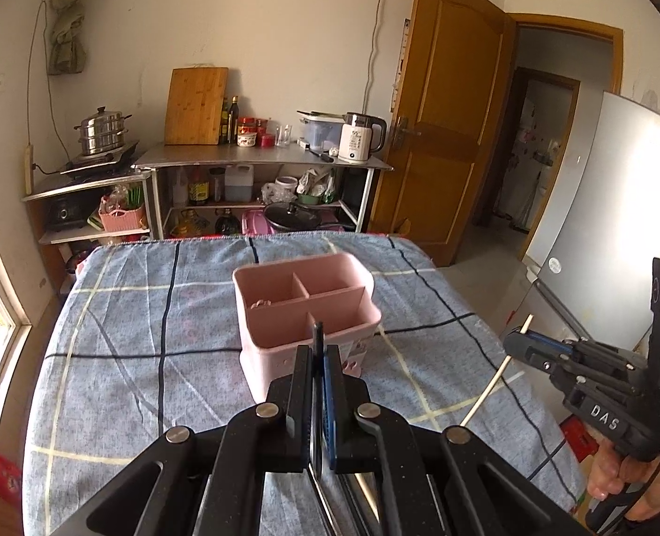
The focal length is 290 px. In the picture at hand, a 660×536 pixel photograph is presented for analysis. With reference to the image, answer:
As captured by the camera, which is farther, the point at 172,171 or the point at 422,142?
the point at 422,142

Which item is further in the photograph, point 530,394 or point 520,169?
point 520,169

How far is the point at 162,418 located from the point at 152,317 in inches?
6.93

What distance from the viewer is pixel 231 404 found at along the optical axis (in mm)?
302

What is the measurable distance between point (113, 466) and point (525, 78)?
380.0cm

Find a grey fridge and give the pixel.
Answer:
[604, 213]

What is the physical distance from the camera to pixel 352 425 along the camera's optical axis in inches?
2.91

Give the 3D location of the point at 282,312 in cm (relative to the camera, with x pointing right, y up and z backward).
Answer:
(-5.0, -4.7, -29.9)

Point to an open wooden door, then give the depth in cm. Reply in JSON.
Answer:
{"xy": [445, 115], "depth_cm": 135.7}

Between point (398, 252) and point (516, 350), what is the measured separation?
510mm

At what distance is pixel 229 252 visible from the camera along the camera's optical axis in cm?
55.9

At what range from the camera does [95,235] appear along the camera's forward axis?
40.10 inches

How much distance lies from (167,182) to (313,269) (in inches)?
52.45

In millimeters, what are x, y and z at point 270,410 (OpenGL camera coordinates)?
(-17, -41, -76)

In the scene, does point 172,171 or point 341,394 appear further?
point 172,171

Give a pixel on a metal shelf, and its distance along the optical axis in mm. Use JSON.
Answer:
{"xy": [262, 160], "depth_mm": 1173}

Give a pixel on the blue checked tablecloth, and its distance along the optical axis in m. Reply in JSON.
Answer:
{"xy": [136, 326], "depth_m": 0.361}

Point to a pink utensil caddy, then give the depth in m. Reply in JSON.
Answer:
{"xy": [304, 307], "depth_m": 0.309}

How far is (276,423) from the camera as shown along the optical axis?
0.237 ft

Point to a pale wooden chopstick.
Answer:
[494,380]

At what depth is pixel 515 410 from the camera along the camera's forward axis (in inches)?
13.22

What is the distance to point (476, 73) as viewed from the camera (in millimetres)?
1228

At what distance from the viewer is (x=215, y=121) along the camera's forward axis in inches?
50.62
